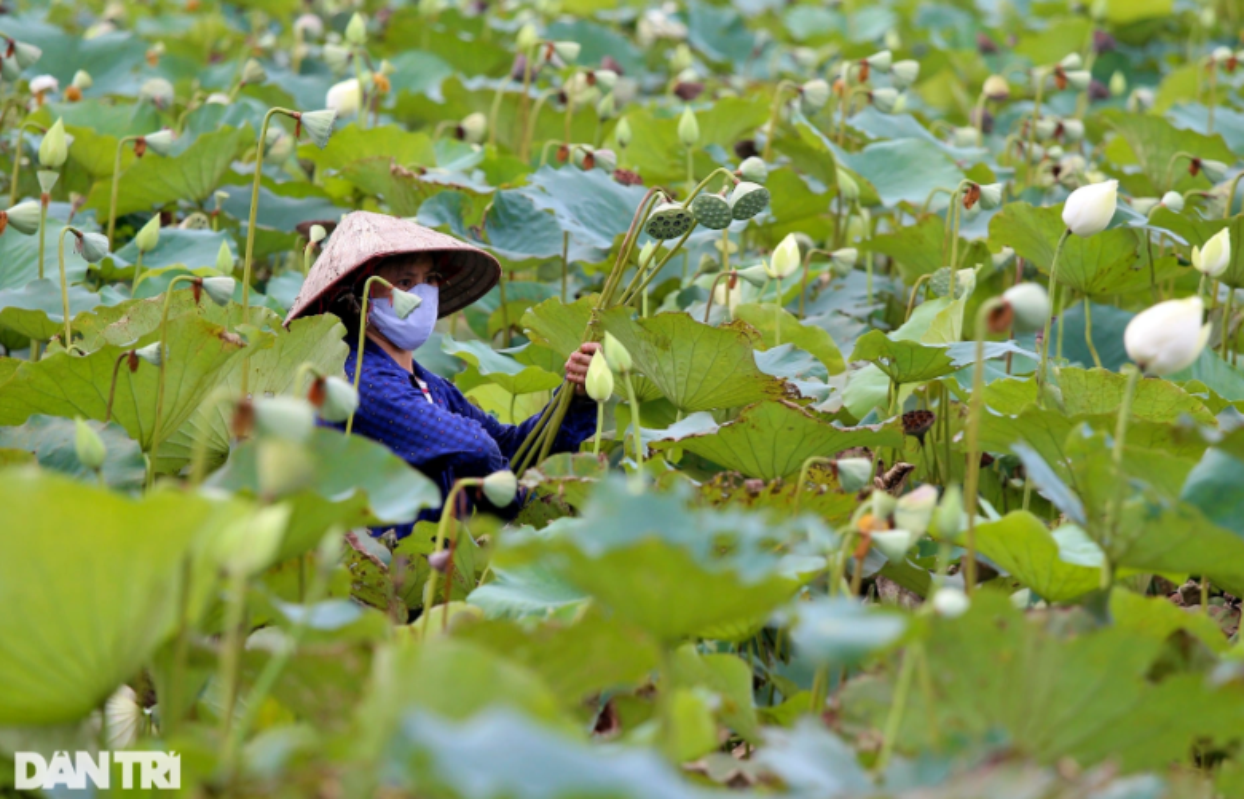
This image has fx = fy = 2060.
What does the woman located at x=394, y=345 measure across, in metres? 0.358 m
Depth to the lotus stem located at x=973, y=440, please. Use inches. 116.5 in
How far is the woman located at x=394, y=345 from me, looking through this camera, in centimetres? 411.2 cm
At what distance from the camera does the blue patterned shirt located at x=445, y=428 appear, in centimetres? 397.7 cm
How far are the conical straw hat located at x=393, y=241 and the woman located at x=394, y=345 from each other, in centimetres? 21.8 cm
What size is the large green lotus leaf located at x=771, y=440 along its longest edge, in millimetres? 455 mm
